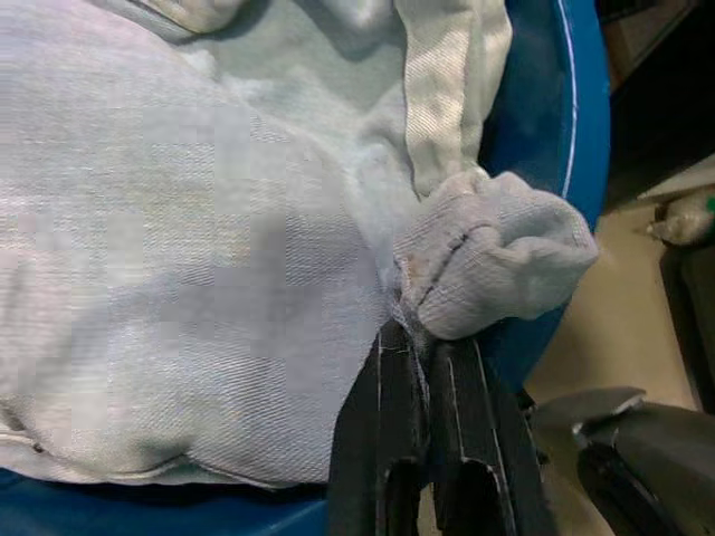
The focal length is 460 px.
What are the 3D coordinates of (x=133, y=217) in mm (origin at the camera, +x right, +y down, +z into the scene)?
(-58, -13, 116)

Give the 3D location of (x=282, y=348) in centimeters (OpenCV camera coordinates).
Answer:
(-1.9, 1.9, 11.0)

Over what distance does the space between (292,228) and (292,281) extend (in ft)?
0.047

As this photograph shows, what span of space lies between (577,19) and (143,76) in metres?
0.124

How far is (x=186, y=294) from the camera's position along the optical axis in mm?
113

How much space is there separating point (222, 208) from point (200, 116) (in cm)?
3.0

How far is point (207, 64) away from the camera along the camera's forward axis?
15.5cm

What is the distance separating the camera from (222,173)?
12.1 centimetres

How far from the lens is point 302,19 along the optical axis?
0.525ft

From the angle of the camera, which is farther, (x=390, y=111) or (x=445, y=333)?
(x=390, y=111)

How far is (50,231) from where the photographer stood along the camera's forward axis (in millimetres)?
114

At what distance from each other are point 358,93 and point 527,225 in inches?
4.01

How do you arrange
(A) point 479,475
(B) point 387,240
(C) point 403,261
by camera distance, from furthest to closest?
(B) point 387,240 → (C) point 403,261 → (A) point 479,475

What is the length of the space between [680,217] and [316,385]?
845mm

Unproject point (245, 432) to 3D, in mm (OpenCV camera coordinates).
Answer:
(-26, 36, 103)

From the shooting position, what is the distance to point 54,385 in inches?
4.28

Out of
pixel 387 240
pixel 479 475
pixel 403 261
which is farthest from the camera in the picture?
pixel 387 240

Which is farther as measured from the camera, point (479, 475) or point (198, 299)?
point (198, 299)

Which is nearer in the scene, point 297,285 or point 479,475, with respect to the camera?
point 479,475

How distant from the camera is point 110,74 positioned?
12.7 cm

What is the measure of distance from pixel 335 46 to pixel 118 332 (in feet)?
0.380

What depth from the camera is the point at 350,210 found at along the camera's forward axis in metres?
0.133

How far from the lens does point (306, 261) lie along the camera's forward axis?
118 mm
